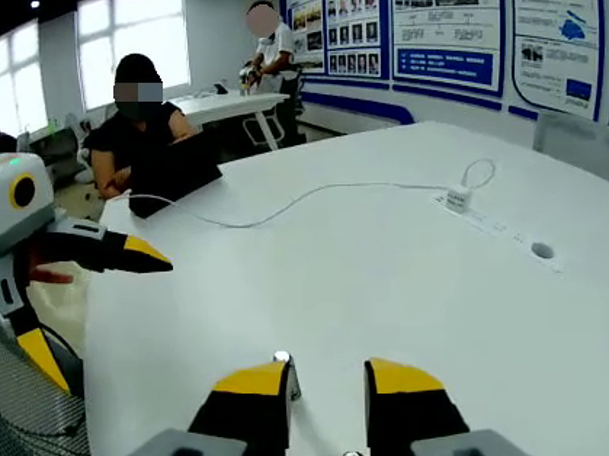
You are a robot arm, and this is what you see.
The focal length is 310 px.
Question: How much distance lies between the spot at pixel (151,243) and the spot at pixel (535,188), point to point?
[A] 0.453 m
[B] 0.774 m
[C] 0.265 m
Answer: [B] 0.774 m

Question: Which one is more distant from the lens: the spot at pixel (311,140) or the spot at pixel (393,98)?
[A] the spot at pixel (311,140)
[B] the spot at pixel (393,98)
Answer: [A] the spot at pixel (311,140)

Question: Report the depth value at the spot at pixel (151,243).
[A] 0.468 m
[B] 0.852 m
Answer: [A] 0.468 m

